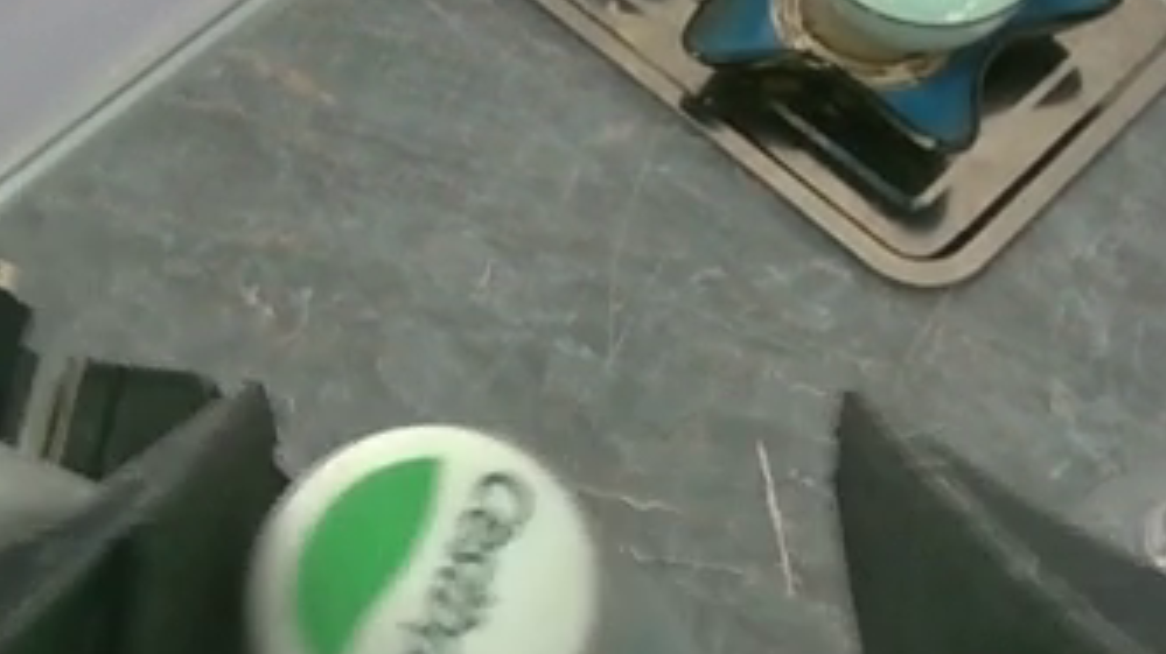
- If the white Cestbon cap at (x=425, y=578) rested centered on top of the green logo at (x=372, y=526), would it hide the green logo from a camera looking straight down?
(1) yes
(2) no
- (1) yes
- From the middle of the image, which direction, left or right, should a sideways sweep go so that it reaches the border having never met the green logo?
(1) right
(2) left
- (1) right
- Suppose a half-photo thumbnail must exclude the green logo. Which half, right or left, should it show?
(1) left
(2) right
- (2) right
